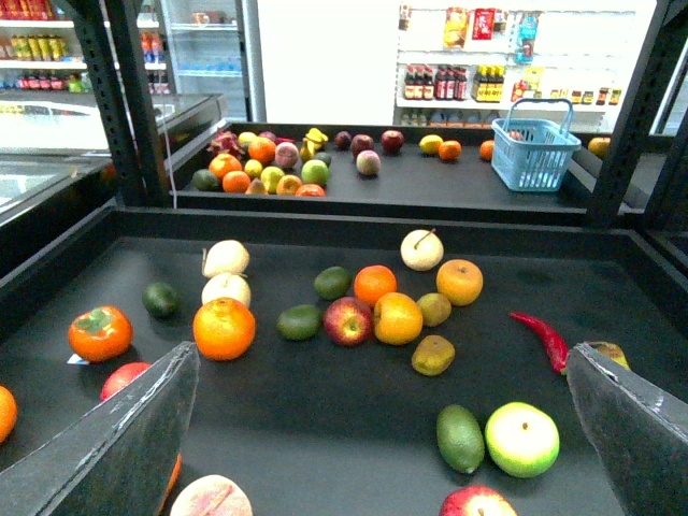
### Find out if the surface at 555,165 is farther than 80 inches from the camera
Nope

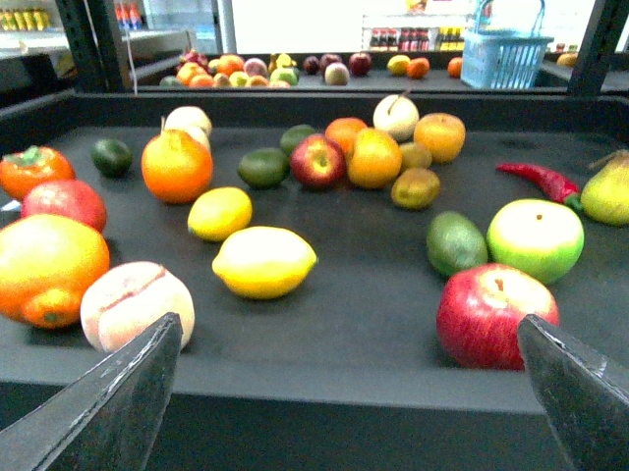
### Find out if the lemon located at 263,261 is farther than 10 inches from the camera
Yep

